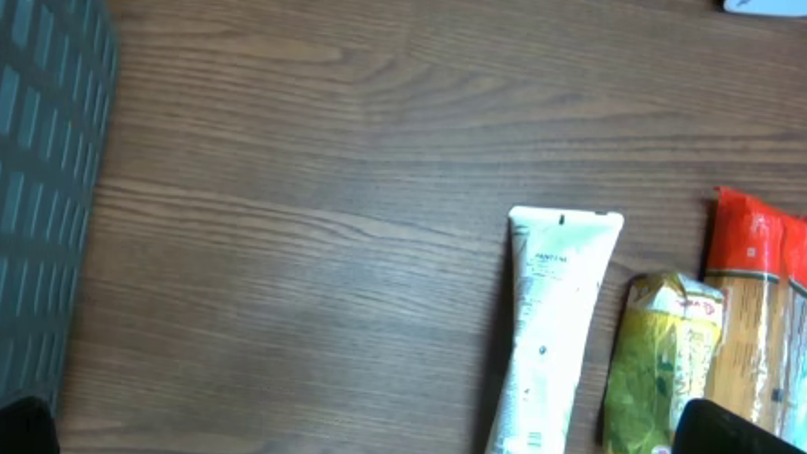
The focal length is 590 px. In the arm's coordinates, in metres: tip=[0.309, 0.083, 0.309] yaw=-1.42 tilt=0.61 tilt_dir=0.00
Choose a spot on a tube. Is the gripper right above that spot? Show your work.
Tube: at (563, 239)
Where the gripper would land: (304, 338)
Error right in the picture ≈ 0.171 m
Error up in the picture ≈ 0.068 m
Picture right, in the arm's axes = (cos(yaw), sin(yaw)) = (cos(-1.42), sin(-1.42)) = (0.150, -0.989)
Picture up, in the arm's axes = (-sin(yaw), cos(yaw)) = (0.989, 0.150)
Move = error right × picture right + error up × picture up = 0.171 × (0.150, -0.989) + 0.068 × (0.989, 0.150) = (0.093, -0.159) m
Target = tip + move = (0.309, 0.083) + (0.093, -0.159) = (0.402, -0.076) m
Distance to move = √(0.093² + (-0.159)²) = 0.184 m
Lined up (within 0.02 m)? 0.184 ≥ 0.02, so no
